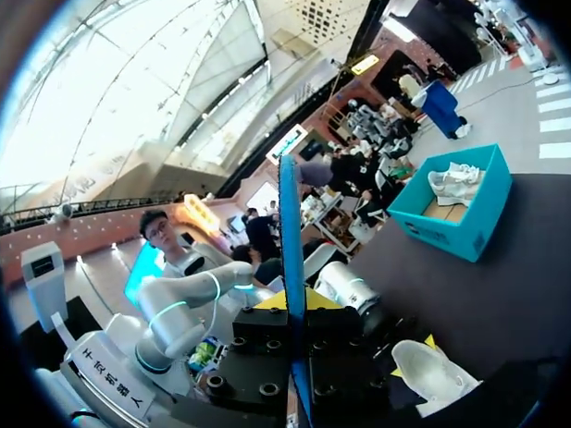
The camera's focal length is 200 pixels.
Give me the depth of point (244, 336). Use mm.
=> 73 mm.
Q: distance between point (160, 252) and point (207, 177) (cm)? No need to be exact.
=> About 638 cm.
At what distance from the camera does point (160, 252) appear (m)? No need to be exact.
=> 1.31 m from the camera.
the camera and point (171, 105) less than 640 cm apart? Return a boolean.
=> true
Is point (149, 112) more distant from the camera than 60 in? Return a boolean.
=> true
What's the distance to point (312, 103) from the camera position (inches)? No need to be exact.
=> Estimated at 278 in.
